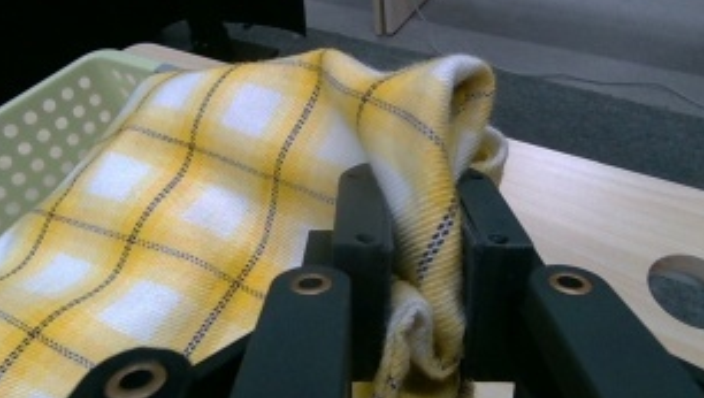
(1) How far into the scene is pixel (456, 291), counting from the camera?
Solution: 0.08 meters or so.
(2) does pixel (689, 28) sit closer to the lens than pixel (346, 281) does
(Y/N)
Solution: N.
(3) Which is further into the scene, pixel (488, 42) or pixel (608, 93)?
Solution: Pixel (488, 42) sits farther back.
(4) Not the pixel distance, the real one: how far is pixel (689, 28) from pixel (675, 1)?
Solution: approx 0.20 meters
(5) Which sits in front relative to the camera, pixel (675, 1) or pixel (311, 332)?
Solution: Pixel (311, 332), by the look of it.
